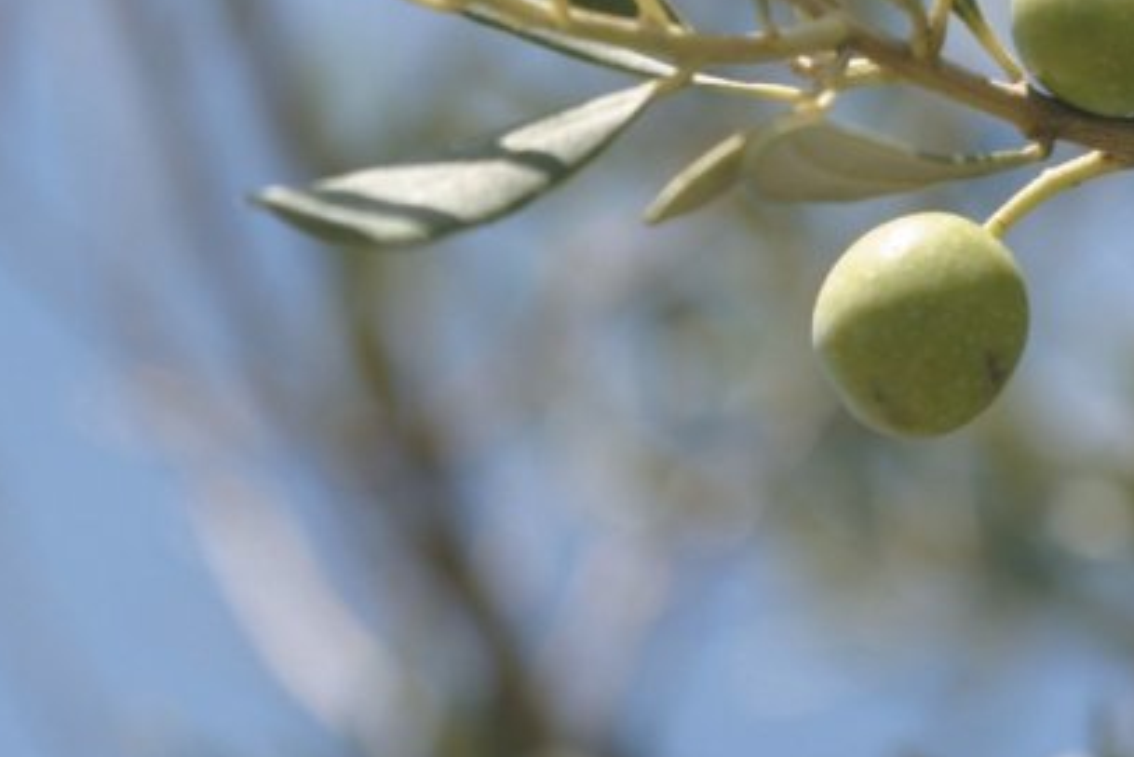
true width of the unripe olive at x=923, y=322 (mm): 16
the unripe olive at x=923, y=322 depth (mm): 333
